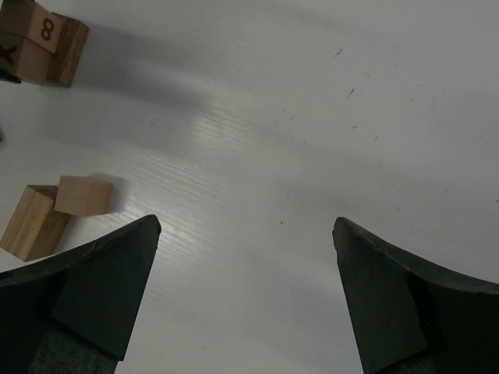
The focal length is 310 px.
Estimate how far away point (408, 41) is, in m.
0.250
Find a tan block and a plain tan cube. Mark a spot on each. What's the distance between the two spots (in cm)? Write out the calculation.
Tan block: at (25, 19), depth ≈ 23.9 cm
Plain tan cube: at (83, 196), depth ≈ 25.0 cm
Gap in the image plane ≈ 14.6 cm
Depth gap = 25.0 - 23.9 = 1.1 cm
Total distance = √(gap in the image plane² + depth gap²) = √(14.6² + 1.1²) = 14.6 cm
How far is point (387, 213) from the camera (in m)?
0.250
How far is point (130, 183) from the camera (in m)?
0.276
